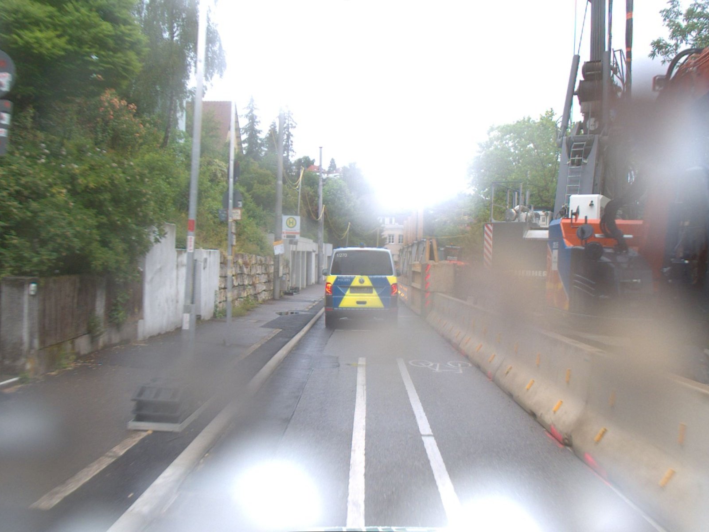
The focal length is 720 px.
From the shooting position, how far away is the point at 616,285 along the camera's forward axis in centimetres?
807

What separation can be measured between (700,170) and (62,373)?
7.77 metres

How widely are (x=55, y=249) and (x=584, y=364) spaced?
6687mm

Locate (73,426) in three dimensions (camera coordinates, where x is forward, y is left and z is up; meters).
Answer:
(6.13, 2.42, -1.32)

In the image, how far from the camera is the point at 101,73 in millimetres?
9755

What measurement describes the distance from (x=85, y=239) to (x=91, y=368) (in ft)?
5.06

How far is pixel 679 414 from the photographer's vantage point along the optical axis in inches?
188

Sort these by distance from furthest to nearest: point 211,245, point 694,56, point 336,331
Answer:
point 211,245 > point 336,331 > point 694,56

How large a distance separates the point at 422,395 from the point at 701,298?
328cm

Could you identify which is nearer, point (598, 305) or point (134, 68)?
point (598, 305)

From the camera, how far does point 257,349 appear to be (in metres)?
11.8

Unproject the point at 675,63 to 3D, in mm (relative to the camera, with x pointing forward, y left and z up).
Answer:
(7875, -3510, 2109)

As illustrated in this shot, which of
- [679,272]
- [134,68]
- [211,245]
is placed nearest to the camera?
[679,272]

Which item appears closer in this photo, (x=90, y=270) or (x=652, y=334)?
(x=652, y=334)

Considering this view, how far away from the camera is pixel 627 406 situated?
563 cm

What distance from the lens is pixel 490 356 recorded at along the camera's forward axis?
35.2 feet

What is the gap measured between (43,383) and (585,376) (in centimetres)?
578

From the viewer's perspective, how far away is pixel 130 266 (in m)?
10.4

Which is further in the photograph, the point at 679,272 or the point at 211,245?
the point at 211,245

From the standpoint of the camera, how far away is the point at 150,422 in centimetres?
615

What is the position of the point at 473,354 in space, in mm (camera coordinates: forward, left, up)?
(11958, -1972, -1413)

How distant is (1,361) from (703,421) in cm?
702

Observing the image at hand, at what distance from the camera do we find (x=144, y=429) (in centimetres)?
615
